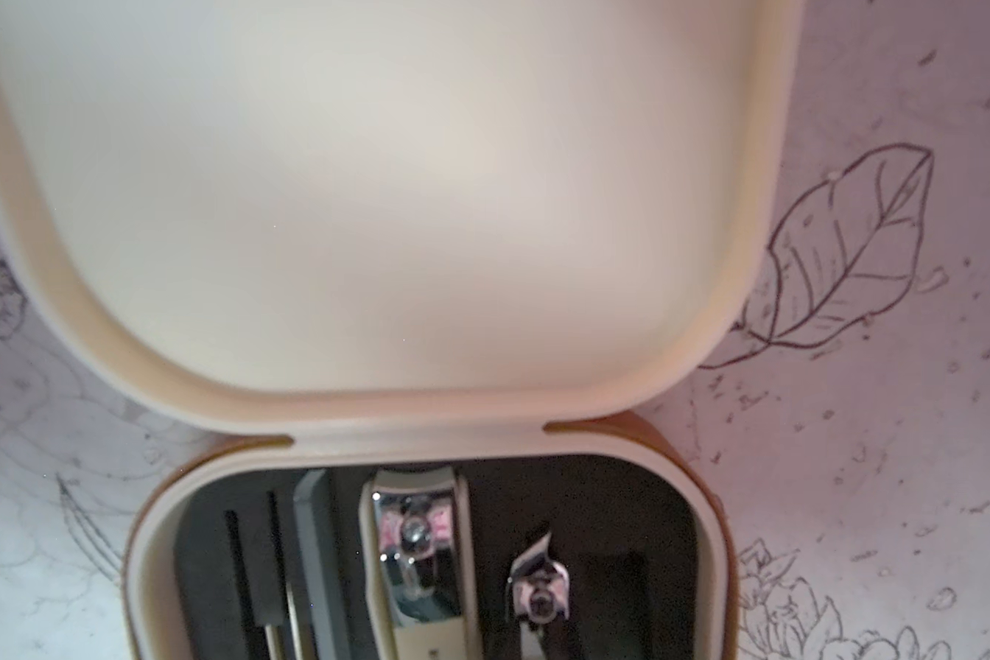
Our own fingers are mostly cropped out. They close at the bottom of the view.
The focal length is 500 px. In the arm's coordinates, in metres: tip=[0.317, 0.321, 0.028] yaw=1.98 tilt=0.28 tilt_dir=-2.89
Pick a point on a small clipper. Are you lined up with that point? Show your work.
Small clipper: pixel (538, 588)
Spot straight below the gripper: (533, 596)
Gap right in the picture ≈ -0.001 m
Gap up in the picture ≈ 0.011 m
Picture right, in the arm's axes = (cos(yaw), sin(yaw)) = (cos(1.98), sin(1.98)) = (-0.398, 0.917)
Picture up, in the arm's axes = (-sin(yaw), cos(yaw)) = (-0.917, -0.398)
Move = gap right × picture right + gap up × picture up = -0.001 × (-0.398, 0.917) + 0.011 × (-0.917, -0.398) = (-0.010, -0.005) m
Target = tip + move = (0.317, 0.321) + (-0.010, -0.005) = (0.307, 0.316) m
Distance to move = √((-0.010)² + (-0.005)²) = 0.011 m
Lined up (within 0.02 m)? 0.011 < 0.02, so yes
